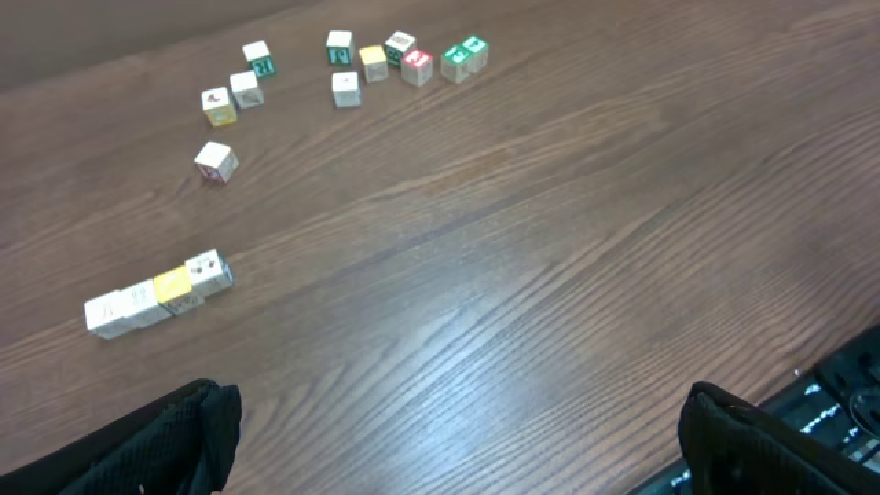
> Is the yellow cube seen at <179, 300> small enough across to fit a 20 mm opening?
Nope.
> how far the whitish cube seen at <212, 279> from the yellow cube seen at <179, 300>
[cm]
That's roughly 3.4 cm.
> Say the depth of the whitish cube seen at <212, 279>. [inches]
Looks like 16.5 in.
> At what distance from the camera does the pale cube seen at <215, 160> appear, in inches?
Somewhere near 19.0 in.
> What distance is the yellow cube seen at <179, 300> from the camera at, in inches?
Roughly 16.2 in.
